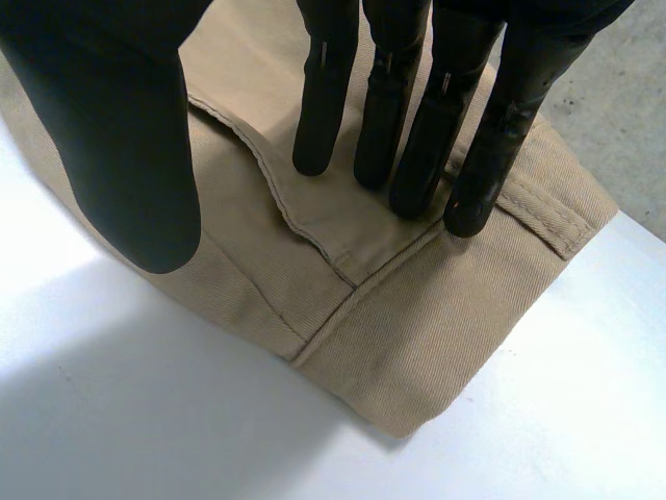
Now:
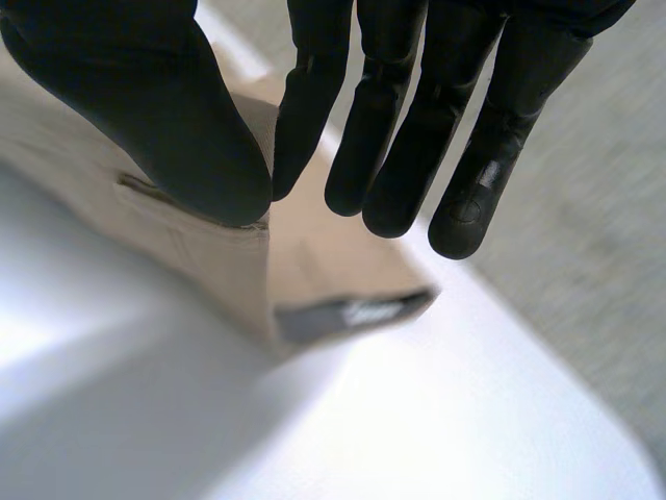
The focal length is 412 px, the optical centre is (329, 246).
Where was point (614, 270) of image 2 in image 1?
out of view
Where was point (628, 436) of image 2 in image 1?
out of view
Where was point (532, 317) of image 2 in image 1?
[657, 221]
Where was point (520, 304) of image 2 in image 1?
[642, 209]
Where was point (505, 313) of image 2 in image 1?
[625, 218]
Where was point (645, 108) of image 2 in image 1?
out of view
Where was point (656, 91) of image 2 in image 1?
out of view
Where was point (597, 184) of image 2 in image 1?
out of view
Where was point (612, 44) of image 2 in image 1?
out of view
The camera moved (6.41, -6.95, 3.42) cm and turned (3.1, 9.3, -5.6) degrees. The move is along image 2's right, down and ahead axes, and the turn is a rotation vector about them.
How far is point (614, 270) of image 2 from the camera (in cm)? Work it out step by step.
Match in image 1: out of view, so can't triangulate
Depth: about 56.6 cm
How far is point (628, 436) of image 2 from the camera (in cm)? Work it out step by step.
Match in image 1: out of view, so can't triangulate
Depth: about 58.2 cm
